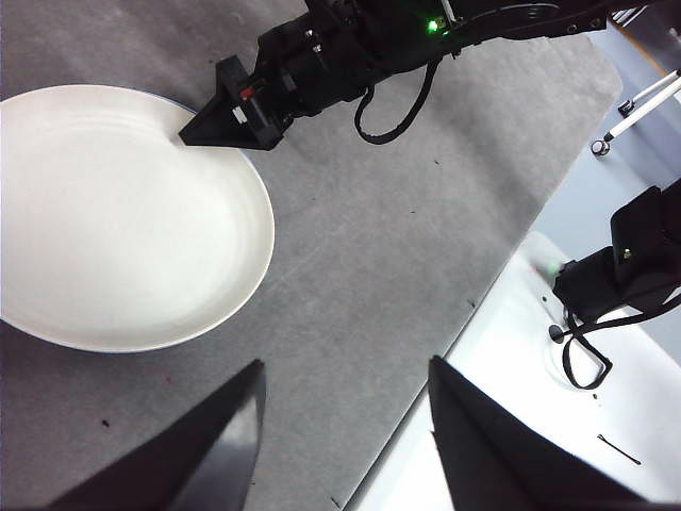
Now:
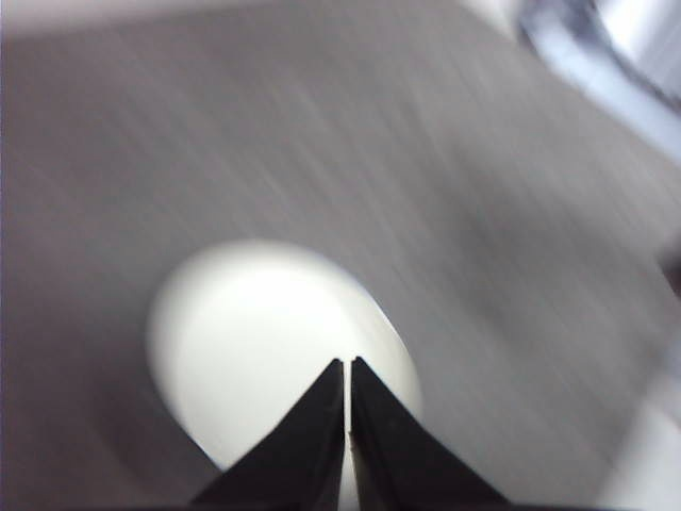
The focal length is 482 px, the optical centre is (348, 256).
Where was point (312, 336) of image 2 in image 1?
[177, 202]
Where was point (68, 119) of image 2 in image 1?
out of view
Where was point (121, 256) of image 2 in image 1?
out of view
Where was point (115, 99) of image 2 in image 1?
out of view
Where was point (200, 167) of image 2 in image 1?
out of view
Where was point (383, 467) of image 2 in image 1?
on the gripper
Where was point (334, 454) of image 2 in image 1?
on the gripper
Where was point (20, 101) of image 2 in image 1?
out of view
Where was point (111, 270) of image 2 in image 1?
out of view
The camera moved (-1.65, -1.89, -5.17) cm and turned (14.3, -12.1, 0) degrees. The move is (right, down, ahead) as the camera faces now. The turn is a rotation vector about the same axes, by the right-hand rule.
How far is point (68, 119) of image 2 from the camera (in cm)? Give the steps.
Same point in image 1: out of view, so can't triangulate
Estimated depth ≈ 51.3 cm
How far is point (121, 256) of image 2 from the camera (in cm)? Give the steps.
Same point in image 1: out of view, so can't triangulate
Estimated depth ≈ 43.5 cm
